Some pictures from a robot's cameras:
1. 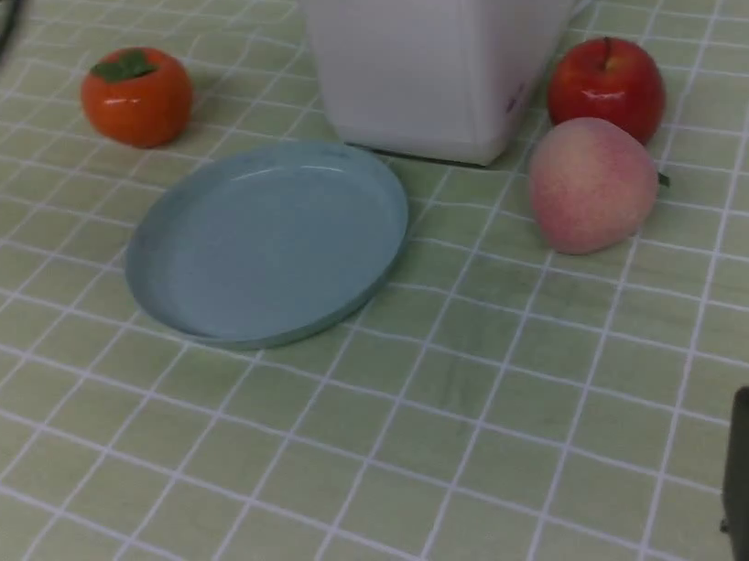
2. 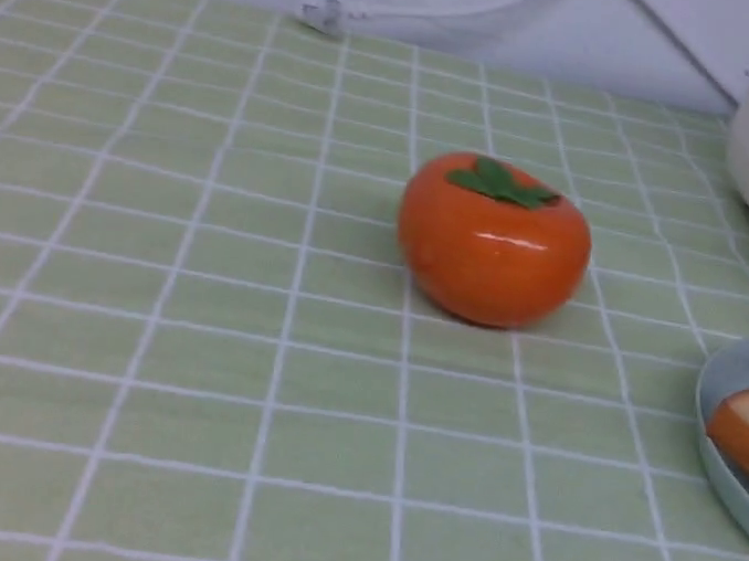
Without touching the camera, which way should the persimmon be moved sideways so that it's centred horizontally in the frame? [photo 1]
right
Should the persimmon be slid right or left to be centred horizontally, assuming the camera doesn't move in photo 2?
left
